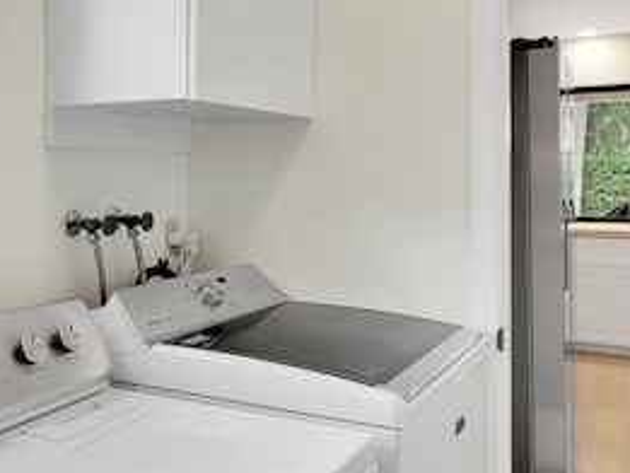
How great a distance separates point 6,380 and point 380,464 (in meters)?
0.62

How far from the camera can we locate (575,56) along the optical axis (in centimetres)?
622

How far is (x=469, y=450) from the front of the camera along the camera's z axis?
1.70 metres

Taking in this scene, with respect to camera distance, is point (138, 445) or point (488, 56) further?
point (488, 56)

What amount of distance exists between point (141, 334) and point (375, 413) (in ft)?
1.61

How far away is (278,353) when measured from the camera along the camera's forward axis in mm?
1437

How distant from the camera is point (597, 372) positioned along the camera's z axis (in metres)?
5.37

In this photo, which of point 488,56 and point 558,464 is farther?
point 558,464

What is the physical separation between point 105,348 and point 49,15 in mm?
739

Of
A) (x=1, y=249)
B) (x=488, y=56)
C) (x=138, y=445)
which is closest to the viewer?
(x=138, y=445)

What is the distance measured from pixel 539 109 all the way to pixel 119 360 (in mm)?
1799

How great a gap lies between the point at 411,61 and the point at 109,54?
773 mm

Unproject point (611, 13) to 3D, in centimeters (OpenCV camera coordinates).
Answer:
(193, -151, 518)

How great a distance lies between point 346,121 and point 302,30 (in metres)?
0.26

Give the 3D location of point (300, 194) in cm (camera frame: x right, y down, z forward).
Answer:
(-5, -12, 202)

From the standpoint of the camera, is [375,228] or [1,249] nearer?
[1,249]

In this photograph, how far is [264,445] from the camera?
3.83 ft

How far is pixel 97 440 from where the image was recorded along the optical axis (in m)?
1.16

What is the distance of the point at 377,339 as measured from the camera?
5.21 feet

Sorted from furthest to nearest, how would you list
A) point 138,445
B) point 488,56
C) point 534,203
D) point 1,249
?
point 534,203, point 488,56, point 1,249, point 138,445

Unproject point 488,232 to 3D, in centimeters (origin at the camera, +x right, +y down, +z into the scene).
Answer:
(39, -2, 183)

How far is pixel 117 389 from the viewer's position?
1.45 m

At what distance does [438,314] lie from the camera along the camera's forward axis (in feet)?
6.27
